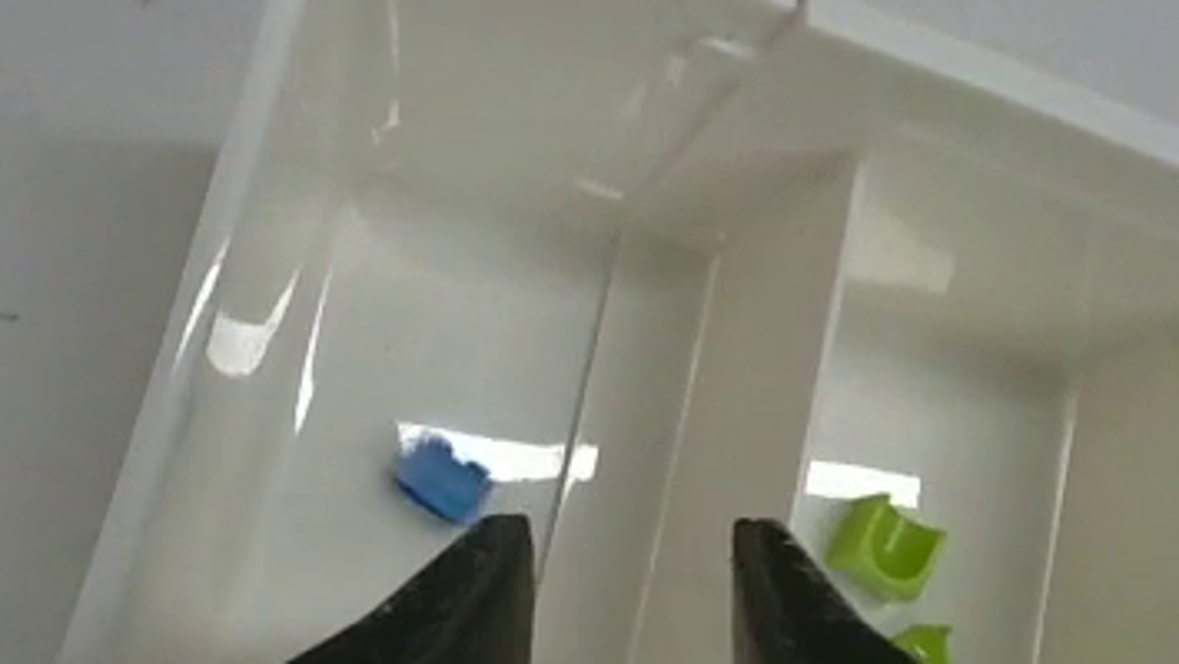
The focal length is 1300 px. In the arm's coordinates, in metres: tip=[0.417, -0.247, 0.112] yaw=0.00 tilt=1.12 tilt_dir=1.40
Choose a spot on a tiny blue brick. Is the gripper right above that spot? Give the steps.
Tiny blue brick: at (450, 486)
Going straight down, the gripper lands at: (489, 593)
Offset right in the image ≈ -0.009 m
Offset up in the image ≈ 0.019 m
Image right, in the arm's axes = (cos(yaw), sin(yaw)) = (cos(0.00), sin(0.00)) = (1.000, 0.000)
Image up, in the arm's axes = (-sin(yaw), cos(yaw)) = (0.000, 1.000)
Move = offset right * image right + offset up * image up = -0.009 * (1.000, 0.000) + 0.019 * (0.000, 1.000) = (-0.009, 0.019) m
Goal = tip + move = (0.417, -0.247) + (-0.009, 0.019) = (0.408, -0.228) m
Length of the move = sqrt((-0.009)^2 + 0.019^2) = 0.021 m
Lined up (within 0.02 m)? 0.021 >= 0.02, so no
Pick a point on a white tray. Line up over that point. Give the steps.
White tray: at (612, 237)
Going straight down, the gripper lands at: (489, 593)
Offset right in the image ≈ 0.021 m
Offset up in the image ≈ 0.070 m
Image right, in the arm's axes = (cos(yaw), sin(yaw)) = (cos(0.00), sin(0.00)) = (1.000, 0.000)
Image up, in the arm's axes = (-sin(yaw), cos(yaw)) = (0.000, 1.000)
Move = offset right * image right + offset up * image up = 0.021 * (1.000, 0.000) + 0.070 * (0.000, 1.000) = (0.021, 0.070) m
Goal = tip + move = (0.417, -0.247) + (0.021, 0.070) = (0.438, -0.177) m
Length of the move = sqrt(0.021^2 + 0.070^2) = 0.073 m
Lined up before the move (within 0.02 m)? 0.073 >= 0.02, so no
